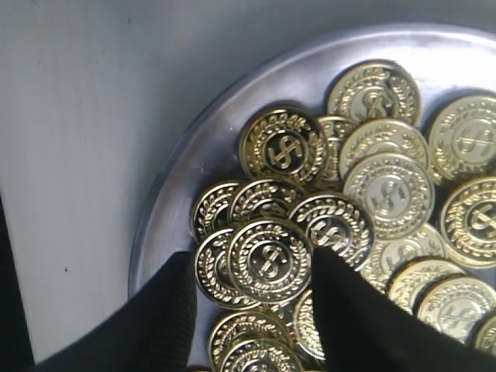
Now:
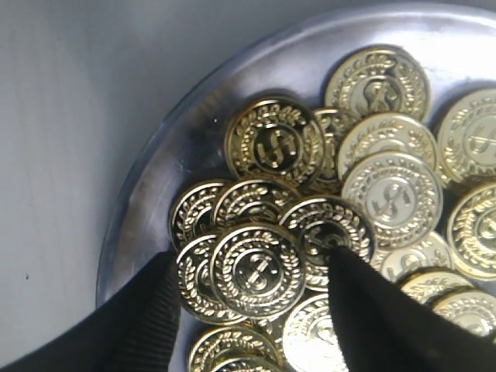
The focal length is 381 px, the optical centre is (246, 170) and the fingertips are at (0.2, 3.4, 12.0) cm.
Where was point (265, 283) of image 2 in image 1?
[276, 271]
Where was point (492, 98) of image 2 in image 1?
[477, 103]
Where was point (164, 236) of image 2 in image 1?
[187, 231]
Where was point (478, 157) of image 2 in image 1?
[466, 156]
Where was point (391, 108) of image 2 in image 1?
[386, 115]
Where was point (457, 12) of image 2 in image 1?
[442, 30]
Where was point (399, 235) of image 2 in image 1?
[396, 226]
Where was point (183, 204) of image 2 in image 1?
[203, 202]
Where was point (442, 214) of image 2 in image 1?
[434, 207]
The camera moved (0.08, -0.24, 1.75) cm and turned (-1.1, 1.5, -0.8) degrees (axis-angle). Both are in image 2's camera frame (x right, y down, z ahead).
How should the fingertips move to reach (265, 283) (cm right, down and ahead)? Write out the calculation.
Same point in image 1: (276, 271)
Lens distortion: small
Without the rotation = (276, 271) rotated by (1.1, -1.5, 0.8) degrees = (265, 263)
Shift in y = 263 − 283 = -20 px
Pixels from centre = 263 − 170 = 93 px
Depth = (focal length × move down − pixels from centre × move ahead) ÷ shift = (381 × (-0.24) − 93 × 1.75) ÷ (-20) = (-91.44 − 162.75) ÷ (-20) = -254.19 ÷ (-20) = 12.7 cm
Right of the camera = (x − centre x) × depth ÷ focal length = (265 − 246) × 12.7 ÷ 381 = 0.6 cm
Down from the camera = (y − centre y) × depth ÷ focal length = (283 − 170) × 12.7 ÷ 381 = 3.8 cm
From the fingertips = (right, down, depth) − fingertips = (0.6, 3.8, 12.7) − (0.2, 3.4, 12.0) = (0.4, 0.4, 0.7) cm
Between the fingers? maybe
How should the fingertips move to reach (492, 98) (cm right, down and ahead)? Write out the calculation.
Same point in image 1: (477, 103)
Lens distortion: small
Without the rotation = (477, 103) rotated by (1.1, -1.5, 0.8) degrees = (465, 100)
Shift in x = 465 − 492 = -27 px
Pixels from centre = 465 − 246 = 219 px
Depth = (focal length × move right − pixels from centre × move ahead) ÷ shift = (381 × 0.08 − 219 × 1.75) ÷ (-27) = (30.48 − 383.25) ÷ (-27) = -352.77 ÷ (-27) = 13.1 cm
Right of the camera = (x − centre x) × depth ÷ focal length = (492 − 246) × 13.1 ÷ 381 = 8.5 cm
Down from the camera = (y − centre y) × depth ÷ focal length = (98 − 170) × 13.1 ÷ 381 = -2.5 cm
From the fingertips = (right, down, depth) − fingertips = (8.5, -2.5, 13.1) − (0.2, 3.4, 12.0) = (8.3, -5.9, 1.1) cm
Between the fingers? no
